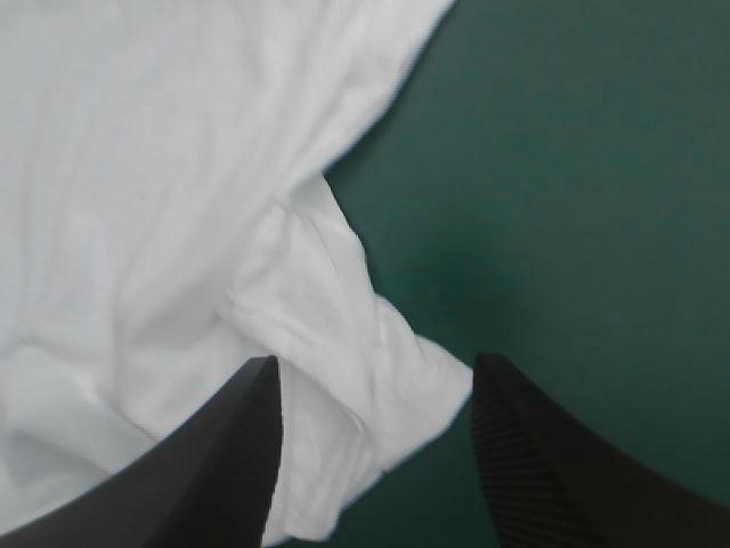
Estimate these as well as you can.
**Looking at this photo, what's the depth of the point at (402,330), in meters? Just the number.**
0.293

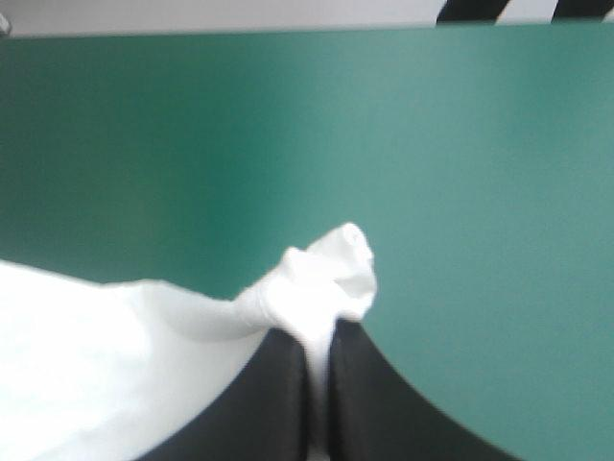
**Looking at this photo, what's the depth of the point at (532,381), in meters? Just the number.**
0.415

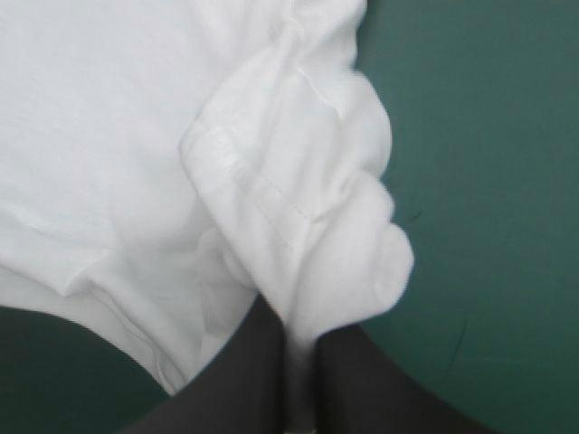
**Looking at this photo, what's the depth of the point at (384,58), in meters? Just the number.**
0.257

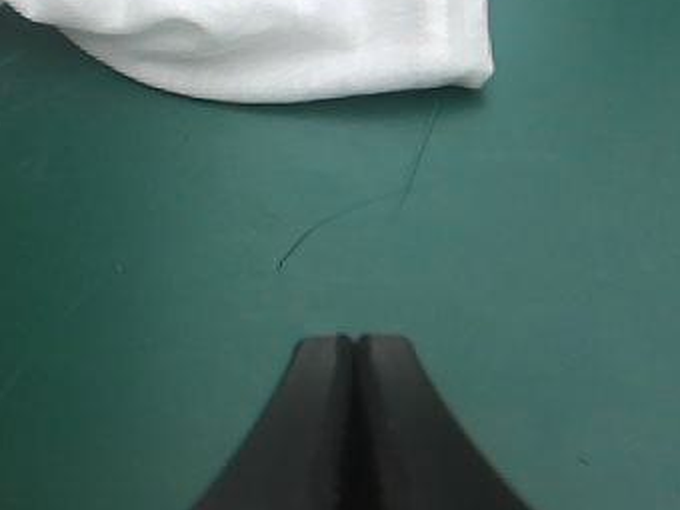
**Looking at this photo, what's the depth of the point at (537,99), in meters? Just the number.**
0.267

